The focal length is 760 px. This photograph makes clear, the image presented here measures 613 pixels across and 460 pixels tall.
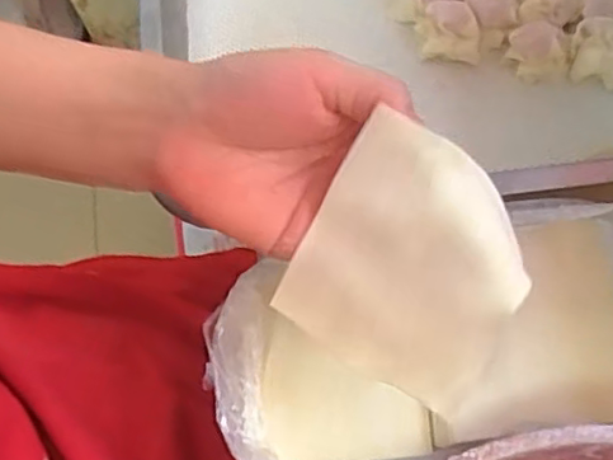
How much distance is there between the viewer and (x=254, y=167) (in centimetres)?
30.5

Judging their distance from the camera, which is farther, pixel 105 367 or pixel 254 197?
pixel 105 367

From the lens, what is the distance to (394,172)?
0.957 ft

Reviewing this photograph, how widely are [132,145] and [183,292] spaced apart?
192 millimetres

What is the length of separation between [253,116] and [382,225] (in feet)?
0.218

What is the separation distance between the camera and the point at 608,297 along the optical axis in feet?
1.120

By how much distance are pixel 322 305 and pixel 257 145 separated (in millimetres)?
69

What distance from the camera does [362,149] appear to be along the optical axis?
0.294 metres

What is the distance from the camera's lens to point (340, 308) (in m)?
0.299

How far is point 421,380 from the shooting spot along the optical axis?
284mm

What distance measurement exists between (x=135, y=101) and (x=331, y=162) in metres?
0.083

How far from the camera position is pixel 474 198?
280 mm

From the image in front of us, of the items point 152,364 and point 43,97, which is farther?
point 152,364

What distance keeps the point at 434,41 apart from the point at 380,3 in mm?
53

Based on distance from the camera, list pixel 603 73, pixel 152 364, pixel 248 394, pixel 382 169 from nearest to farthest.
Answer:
pixel 382 169, pixel 248 394, pixel 603 73, pixel 152 364

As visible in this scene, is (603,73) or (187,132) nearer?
(187,132)

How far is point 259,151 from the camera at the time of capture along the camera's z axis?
308 mm

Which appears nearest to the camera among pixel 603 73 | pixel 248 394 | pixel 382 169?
pixel 382 169

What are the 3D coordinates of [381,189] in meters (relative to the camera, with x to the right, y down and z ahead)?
(0.029, -0.015, 0.294)

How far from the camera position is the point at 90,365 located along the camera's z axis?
445 mm

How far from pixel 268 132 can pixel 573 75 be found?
0.698 feet

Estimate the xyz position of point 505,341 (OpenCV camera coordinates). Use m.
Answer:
(0.092, 0.051, 0.349)

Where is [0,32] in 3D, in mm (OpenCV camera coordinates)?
(-132, -85, 333)
